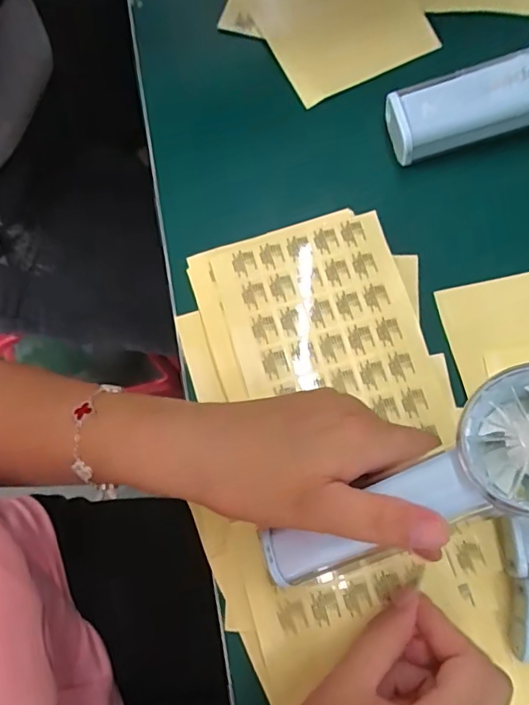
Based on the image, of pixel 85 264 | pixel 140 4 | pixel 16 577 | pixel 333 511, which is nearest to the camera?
pixel 333 511

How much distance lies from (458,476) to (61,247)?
0.444 meters

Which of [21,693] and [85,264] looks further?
[85,264]

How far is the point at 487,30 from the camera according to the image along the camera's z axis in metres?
0.374

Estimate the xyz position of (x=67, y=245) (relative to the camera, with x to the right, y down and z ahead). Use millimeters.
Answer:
(-184, -98, 527)

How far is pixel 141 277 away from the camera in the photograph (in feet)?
1.731

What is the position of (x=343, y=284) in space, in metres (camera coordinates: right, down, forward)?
(0.047, -0.039, 0.313)

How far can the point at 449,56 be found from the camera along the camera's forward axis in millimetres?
371

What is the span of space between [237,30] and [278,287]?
7.89 inches

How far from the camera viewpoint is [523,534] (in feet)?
0.808

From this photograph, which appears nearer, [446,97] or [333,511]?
[333,511]

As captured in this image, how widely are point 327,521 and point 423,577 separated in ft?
0.311

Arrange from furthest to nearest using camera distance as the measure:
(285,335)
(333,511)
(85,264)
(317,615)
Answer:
(85,264)
(285,335)
(317,615)
(333,511)

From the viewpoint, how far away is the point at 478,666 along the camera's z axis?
0.204 meters

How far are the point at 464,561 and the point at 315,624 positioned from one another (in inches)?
3.32

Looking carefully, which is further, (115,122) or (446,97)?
(115,122)

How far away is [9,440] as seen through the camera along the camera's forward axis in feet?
0.929

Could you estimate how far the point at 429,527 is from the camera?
18.4 centimetres

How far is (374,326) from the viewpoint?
0.997 feet

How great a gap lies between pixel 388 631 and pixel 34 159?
55.7 cm

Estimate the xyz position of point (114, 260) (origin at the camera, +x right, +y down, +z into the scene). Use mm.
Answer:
(-141, -85, 528)

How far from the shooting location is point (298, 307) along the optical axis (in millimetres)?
310

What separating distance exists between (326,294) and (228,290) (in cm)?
5.8
